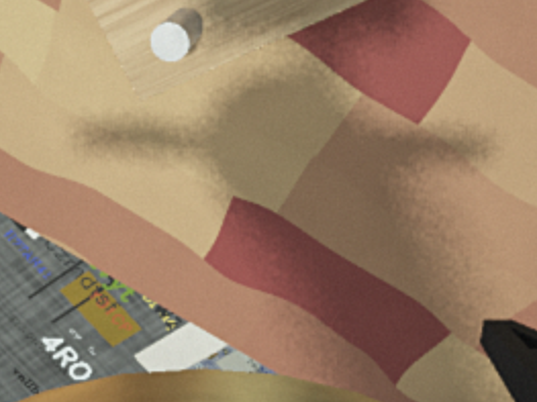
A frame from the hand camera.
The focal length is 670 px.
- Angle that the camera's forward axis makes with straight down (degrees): 25
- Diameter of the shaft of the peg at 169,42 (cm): 1.6
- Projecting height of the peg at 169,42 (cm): 3.9
